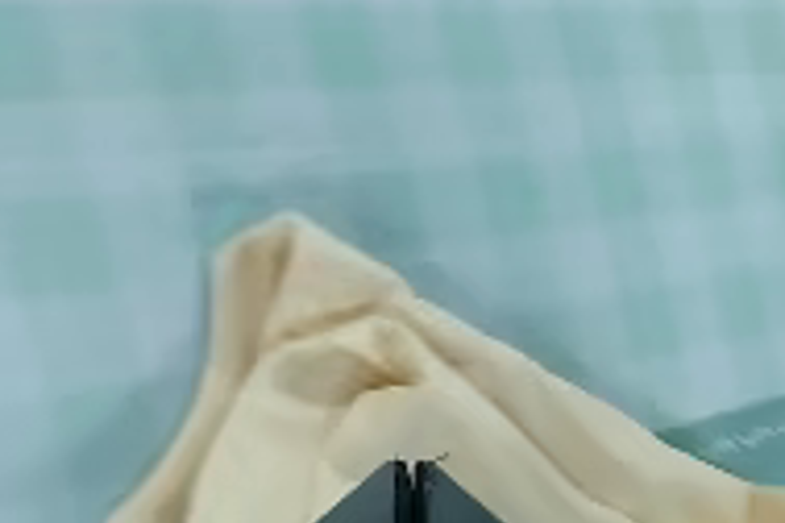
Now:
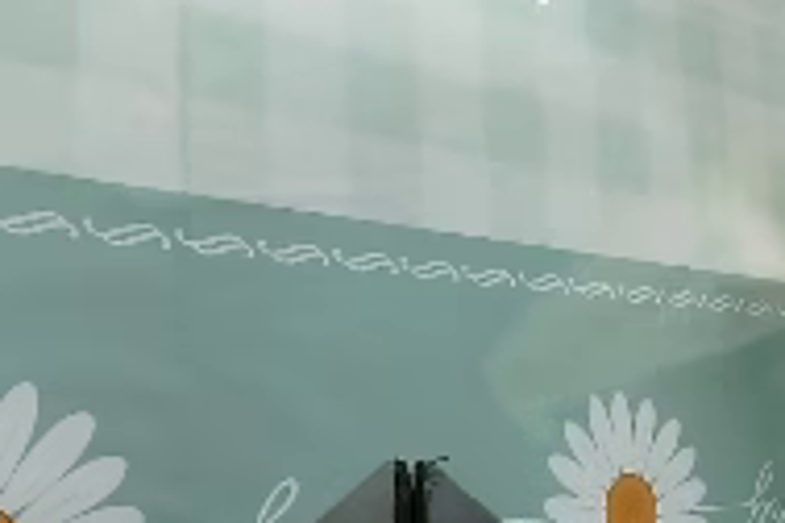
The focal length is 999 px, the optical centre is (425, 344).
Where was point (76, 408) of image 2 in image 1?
out of view
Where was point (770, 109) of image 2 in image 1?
[709, 220]
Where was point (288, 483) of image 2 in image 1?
out of view
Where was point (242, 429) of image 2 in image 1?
out of view
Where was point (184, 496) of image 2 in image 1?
out of view
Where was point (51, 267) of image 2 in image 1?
out of view
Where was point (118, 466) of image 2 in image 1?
out of view
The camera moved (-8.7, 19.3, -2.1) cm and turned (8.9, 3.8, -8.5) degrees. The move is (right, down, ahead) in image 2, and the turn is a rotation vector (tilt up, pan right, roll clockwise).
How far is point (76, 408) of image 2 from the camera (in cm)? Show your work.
Match in image 1: out of view, so can't triangulate
Depth by eye: about 34.7 cm
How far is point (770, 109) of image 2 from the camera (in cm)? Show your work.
Match in image 1: (709, 220)
Lens distortion: small
Corrected for the turn = (709, 220) rotated by (-8.9, -3.8, 8.5) degrees = (641, 414)
Disparity in y = 414 - 109 = 305 px
Pixels from centre = 414 - 344 = 70 px
Depth = (focal length * move down - pixels from centre * move ahead) / disparity = (999 * 19.3 - 70 * (-2.1)) / 305 = (19280.7 - (-147)) / 305 = 19427.7 / 305 = 63.7 cm
